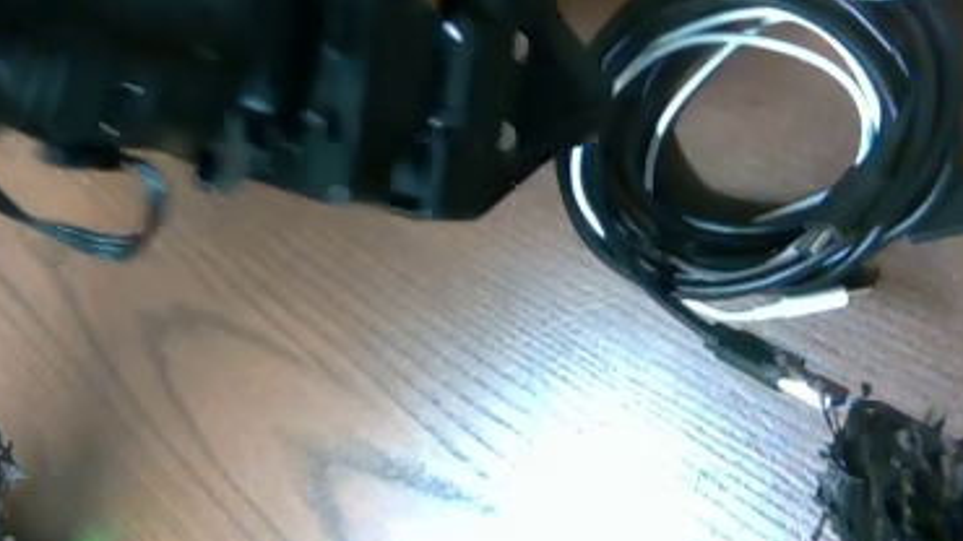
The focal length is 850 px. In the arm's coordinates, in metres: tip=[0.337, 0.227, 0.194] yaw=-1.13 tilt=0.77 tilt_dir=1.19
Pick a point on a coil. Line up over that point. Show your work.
Coil: pixel (782, 118)
Where the gripper would land: (742, 358)
Offset right in the image ≈ 0.015 m
Offset up in the image ≈ 0.074 m
Image right, in the arm's axes = (cos(yaw), sin(yaw)) = (cos(-1.13), sin(-1.13)) = (0.427, -0.904)
Image up, in the arm's axes = (-sin(yaw), cos(yaw)) = (0.904, 0.427)
Move = offset right · image right + offset up · image up = 0.015 · (0.427, -0.904) + 0.074 · (0.904, 0.427) = (0.073, 0.018) m
Target = tip + move = (0.337, 0.227) + (0.073, 0.018) = (0.410, 0.245) m
Length of the move = √(0.073² + 0.018²) = 0.075 m
Lined up before moving (within 0.02 m)? 0.075 ≥ 0.02, so no
